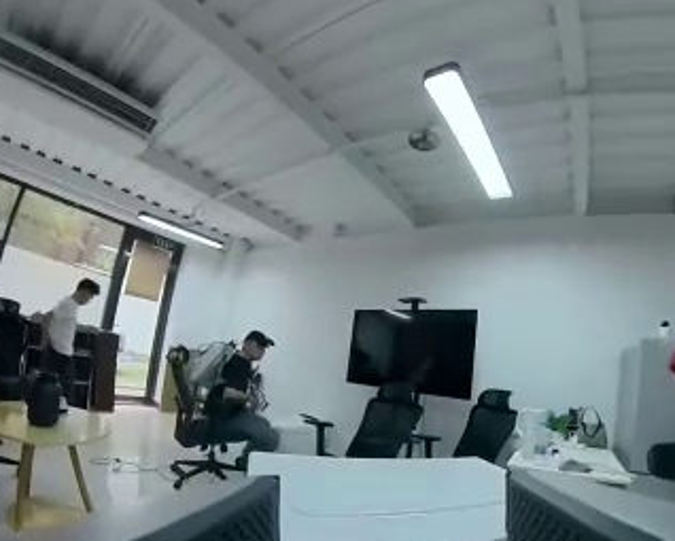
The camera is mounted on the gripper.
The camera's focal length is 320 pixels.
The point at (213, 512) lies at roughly 5.9 centimetres from the camera.
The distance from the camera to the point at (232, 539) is 5.8 centimetres.
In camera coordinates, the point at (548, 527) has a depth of 4.9 centimetres.
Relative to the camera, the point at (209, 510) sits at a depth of 5.9 centimetres.
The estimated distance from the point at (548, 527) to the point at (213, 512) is 7.9 centimetres.
